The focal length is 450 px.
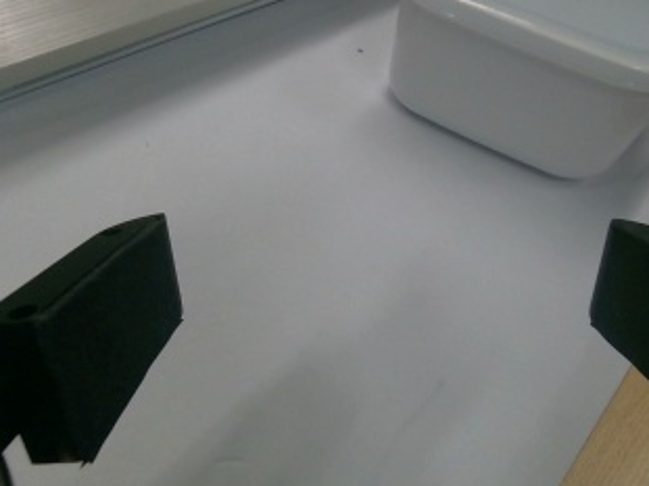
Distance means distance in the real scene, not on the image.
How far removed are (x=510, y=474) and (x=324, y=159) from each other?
0.459 feet

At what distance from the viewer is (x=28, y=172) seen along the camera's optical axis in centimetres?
18.8

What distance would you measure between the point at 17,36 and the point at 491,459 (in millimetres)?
261

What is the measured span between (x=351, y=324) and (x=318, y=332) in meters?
0.012

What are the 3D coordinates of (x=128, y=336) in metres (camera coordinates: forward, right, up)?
(0.080, -0.034, -0.016)

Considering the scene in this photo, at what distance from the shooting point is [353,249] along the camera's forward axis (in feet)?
0.576

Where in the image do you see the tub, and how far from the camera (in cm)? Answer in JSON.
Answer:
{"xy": [549, 80], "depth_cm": 16.9}

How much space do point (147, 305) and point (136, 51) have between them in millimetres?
196

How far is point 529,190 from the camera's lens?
7.90 inches

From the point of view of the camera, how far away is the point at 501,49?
0.558ft

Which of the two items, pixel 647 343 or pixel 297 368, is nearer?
pixel 647 343

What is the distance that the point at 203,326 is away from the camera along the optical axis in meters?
0.153

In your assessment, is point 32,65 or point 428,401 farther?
point 32,65

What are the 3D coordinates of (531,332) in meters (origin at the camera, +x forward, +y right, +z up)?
(0.159, 0.075, -0.032)

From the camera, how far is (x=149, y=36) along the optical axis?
0.234 m

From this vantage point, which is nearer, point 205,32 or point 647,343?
point 647,343

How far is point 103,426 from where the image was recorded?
7.3cm

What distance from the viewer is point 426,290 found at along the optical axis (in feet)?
0.547
